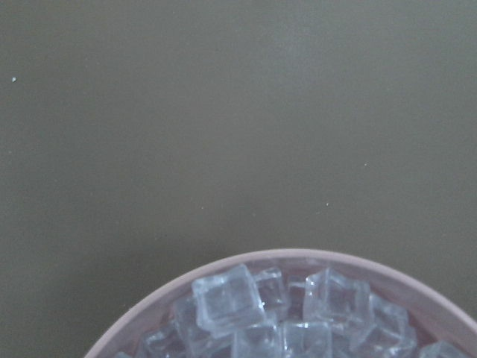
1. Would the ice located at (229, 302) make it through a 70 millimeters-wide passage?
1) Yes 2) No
1)
